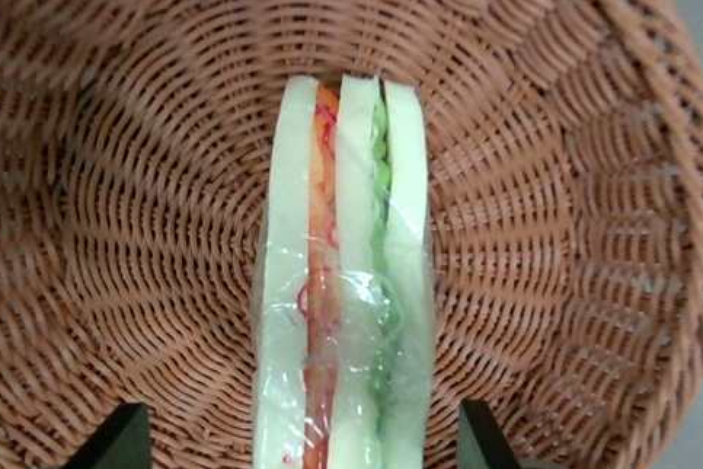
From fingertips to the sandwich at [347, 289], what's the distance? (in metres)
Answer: 0.038 metres.
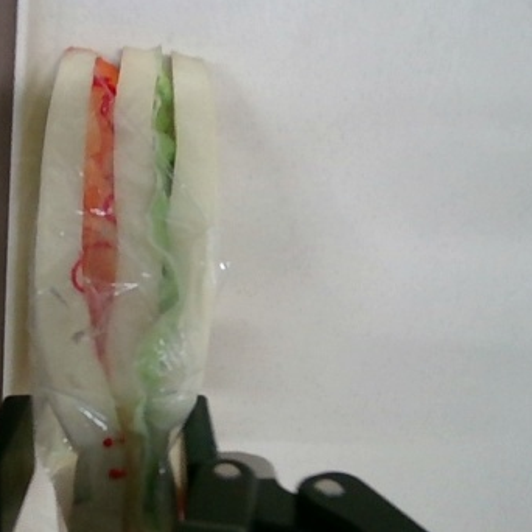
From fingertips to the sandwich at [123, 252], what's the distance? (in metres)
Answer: 0.052 metres.
